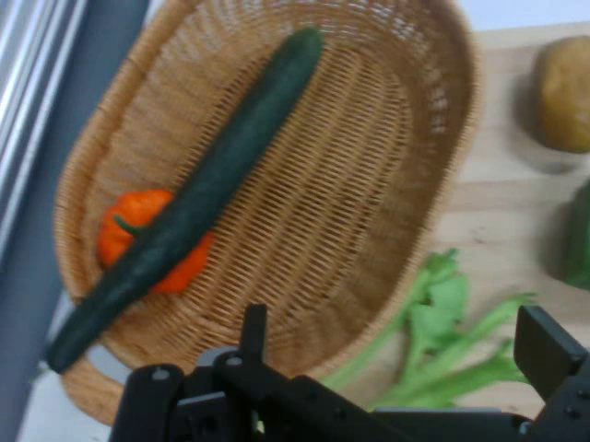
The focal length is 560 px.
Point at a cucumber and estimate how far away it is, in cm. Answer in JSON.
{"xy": [203, 194], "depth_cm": 39.8}
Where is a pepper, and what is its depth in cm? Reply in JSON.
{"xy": [123, 236], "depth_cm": 40.8}
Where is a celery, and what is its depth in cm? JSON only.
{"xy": [442, 340], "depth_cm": 40.3}
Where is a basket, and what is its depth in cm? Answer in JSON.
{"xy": [396, 157], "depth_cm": 45.2}
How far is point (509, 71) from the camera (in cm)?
46.6
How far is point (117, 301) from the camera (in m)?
0.385
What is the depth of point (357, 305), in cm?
40.2
